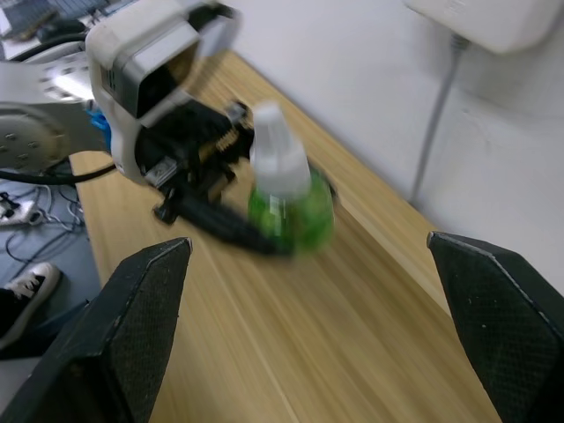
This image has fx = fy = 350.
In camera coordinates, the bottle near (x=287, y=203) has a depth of 180 mm.
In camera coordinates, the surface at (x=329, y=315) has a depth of 272 mm.
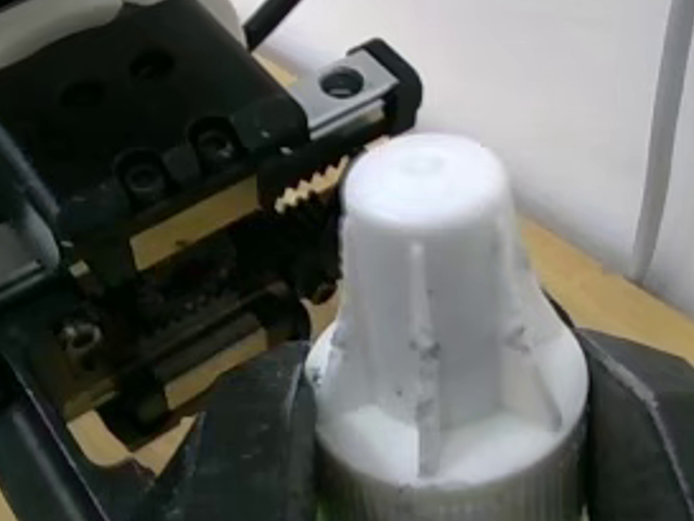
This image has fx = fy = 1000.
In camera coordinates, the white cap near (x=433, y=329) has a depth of 79 mm.
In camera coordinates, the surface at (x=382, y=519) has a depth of 85 mm.
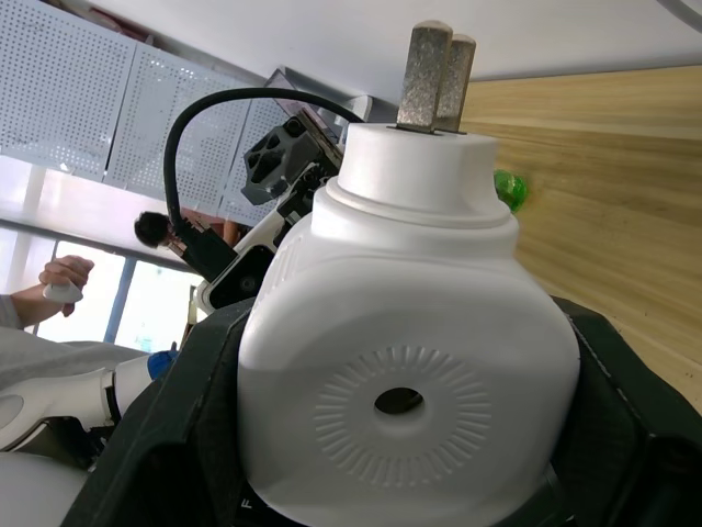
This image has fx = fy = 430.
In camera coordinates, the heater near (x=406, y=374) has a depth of 69 mm.
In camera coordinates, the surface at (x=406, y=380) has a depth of 69 mm.
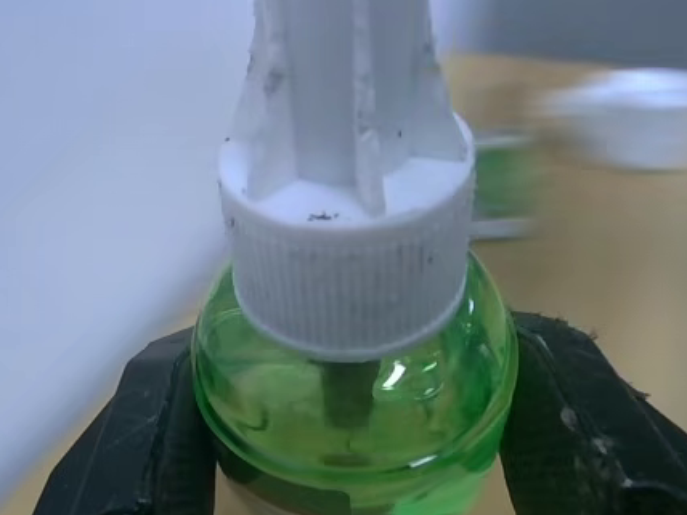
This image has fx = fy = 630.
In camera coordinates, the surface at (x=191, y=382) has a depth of 75 mm.
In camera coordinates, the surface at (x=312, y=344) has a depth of 65 mm.
